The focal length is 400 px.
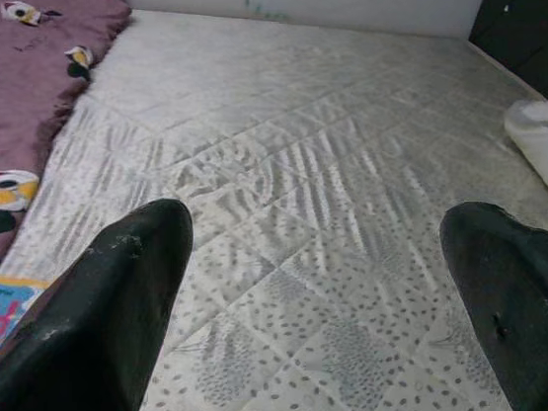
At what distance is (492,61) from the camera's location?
1.304 m

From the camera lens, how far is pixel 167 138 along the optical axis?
0.761 m

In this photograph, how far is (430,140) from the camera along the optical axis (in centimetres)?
85.4

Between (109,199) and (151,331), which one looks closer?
(151,331)

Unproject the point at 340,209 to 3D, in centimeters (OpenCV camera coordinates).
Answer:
(10.7, 0.7, 64.4)

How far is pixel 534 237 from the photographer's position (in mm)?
70

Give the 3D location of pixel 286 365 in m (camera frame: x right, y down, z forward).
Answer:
(0.015, 0.173, 0.439)

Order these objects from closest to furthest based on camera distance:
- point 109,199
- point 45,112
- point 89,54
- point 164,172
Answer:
point 109,199 < point 164,172 < point 45,112 < point 89,54

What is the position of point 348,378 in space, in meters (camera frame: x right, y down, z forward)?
(0.080, 0.186, 0.431)

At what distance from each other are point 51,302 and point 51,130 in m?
0.767

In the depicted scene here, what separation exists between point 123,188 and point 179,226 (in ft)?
1.932

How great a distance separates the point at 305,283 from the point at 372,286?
90 mm

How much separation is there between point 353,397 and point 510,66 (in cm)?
124.5

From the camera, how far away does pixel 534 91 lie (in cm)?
113.8

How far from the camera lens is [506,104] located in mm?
1051

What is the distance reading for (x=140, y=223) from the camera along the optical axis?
80 millimetres

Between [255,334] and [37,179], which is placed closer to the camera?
[255,334]

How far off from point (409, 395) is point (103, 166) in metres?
0.566

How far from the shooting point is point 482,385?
0.435 meters

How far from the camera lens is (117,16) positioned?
1.139 m

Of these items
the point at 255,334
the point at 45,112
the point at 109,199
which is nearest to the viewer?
the point at 255,334

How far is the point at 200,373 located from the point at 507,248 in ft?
1.341

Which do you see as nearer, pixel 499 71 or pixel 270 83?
pixel 270 83
